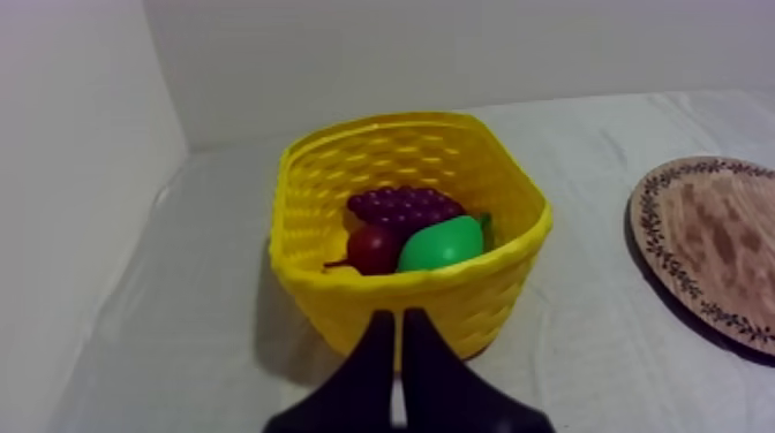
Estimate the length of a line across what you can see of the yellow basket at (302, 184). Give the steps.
Actual size ≈ 18.7 cm
Opposite edges: (270, 232), (545, 237)
Size in pixels = sqrt((545 - 270)^2 + (237 - 232)^2) = 275 px
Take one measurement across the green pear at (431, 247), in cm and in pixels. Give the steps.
Actual size ≈ 7.4 cm
Opposite edges: (399, 259), (481, 231)
Size in pixels = sqrt((481 - 399)^2 + (259 - 231)^2) = 87 px
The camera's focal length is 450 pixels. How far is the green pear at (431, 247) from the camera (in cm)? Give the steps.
Depth = focal length * actual size / size in pixels = 450 * 7.4 / 87 = 38.3 cm
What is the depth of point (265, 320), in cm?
39.1
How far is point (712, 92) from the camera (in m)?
0.656
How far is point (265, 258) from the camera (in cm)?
46.7
